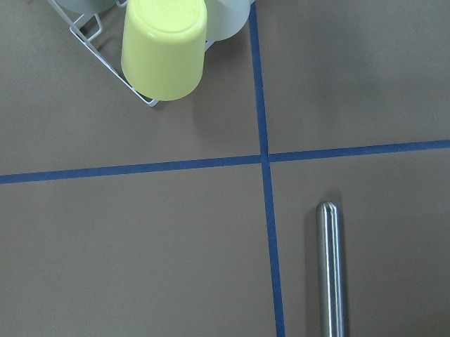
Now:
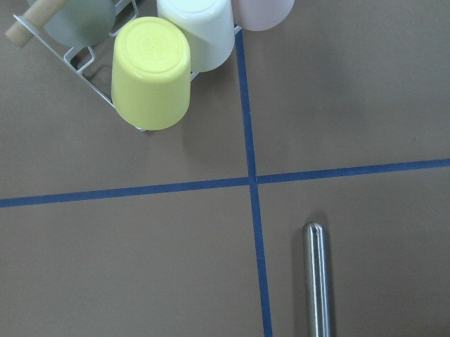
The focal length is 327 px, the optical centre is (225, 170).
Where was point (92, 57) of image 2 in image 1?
[99, 28]
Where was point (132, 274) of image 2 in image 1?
[140, 253]
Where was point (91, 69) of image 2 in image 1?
[98, 41]
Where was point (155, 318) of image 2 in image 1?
[163, 298]
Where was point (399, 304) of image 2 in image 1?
[414, 286]
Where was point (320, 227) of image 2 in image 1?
[334, 207]
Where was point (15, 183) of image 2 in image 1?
[20, 158]
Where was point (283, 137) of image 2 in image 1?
[297, 114]
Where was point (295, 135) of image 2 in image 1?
[309, 112]
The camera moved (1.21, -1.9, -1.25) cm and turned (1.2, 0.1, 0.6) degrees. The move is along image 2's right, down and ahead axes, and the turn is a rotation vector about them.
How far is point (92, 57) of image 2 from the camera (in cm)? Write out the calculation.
Match in image 1: (99, 28)
Lens distortion: small
With the camera's turn undone = (99, 28) rotated by (-1.2, -0.1, -0.6) degrees = (98, 37)
Shift in y = 37 - 57 = -20 px
Pixels from centre = 37 - 170 = -133 px
Depth = (focal length × move down - pixels from centre × move ahead) / shift = (327 × (-1.9) - (-133) × (-1.25)) / (-20) = (-621.3 - 166.25) / (-20) = -787.55 / (-20) = 39.4 cm
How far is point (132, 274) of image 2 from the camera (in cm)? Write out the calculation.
Match in image 1: (140, 253)
Lens distortion: small
With the camera's turn undone = (140, 253) rotated by (-1.2, -0.1, -0.6) degrees = (140, 261)
Shift in y = 261 - 274 = -13 px
Pixels from centre = 261 - 170 = 91 px
Depth = (focal length × move down - pixels from centre × move ahead) / shift = (327 × (-1.9) - 91 × (-1.25)) / (-13) = (-621.3 - (-113.75)) / (-13) = -507.55 / (-13) = 39.0 cm
